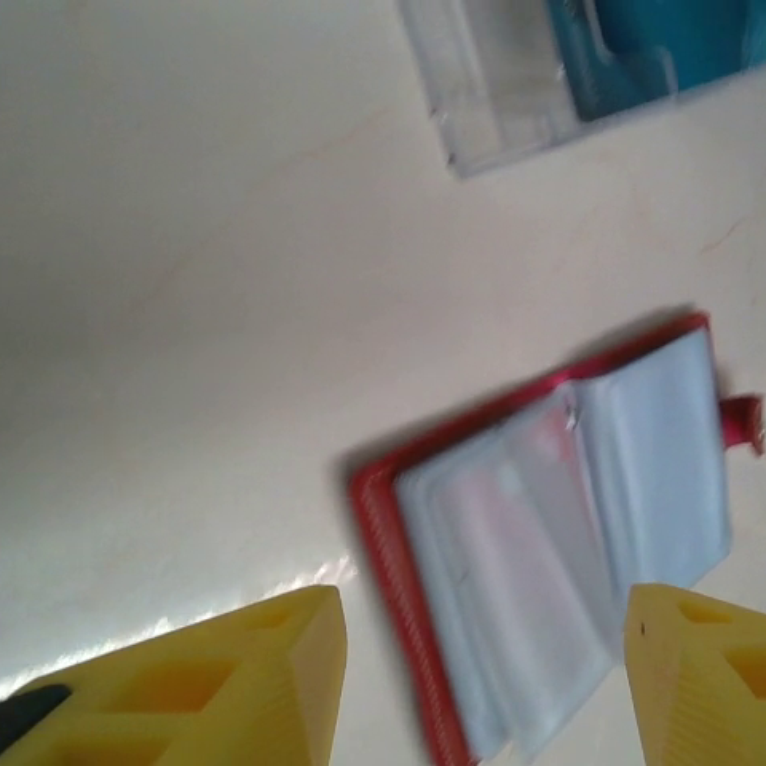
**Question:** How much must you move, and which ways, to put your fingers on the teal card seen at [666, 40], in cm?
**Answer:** right by 4.3, up by 8.1, forward by 10.0

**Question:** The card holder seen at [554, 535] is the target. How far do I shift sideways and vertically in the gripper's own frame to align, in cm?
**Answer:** right by 2.3, down by 5.9

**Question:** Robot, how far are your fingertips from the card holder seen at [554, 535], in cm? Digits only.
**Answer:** 11.0

